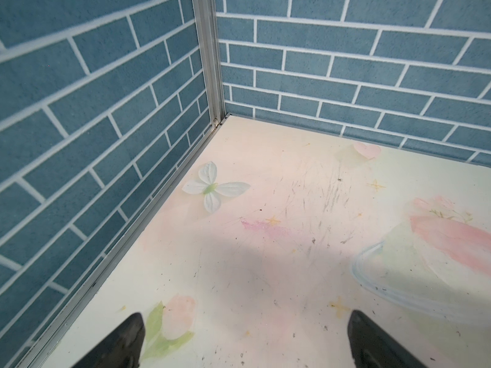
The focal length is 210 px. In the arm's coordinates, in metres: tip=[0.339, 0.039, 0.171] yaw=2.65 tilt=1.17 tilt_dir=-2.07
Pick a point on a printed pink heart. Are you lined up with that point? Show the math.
Printed pink heart: pixel (369, 151)
Where the gripper would land if it went straight down: (242, 361)
Offset right in the picture ≈ 0.262 m
Offset up in the picture ≈ 0.318 m
Picture right, in the arm's axes = (cos(yaw), sin(yaw)) = (cos(2.65), sin(2.65)) = (-0.882, 0.472)
Picture up, in the arm's axes = (-sin(yaw), cos(yaw)) = (-0.472, -0.882)
Move = offset right * picture right + offset up * picture up = 0.262 * (-0.882, 0.472) + 0.318 * (-0.472, -0.882) = (-0.381, -0.157) m
Target = tip + move = (0.339, 0.039) + (-0.381, -0.157) = (-0.042, -0.118) m
Length of the move = sqrt((-0.381)^2 + (-0.157)^2) = 0.412 m
Lined up (within 0.02 m)? 0.412 >= 0.02, so no
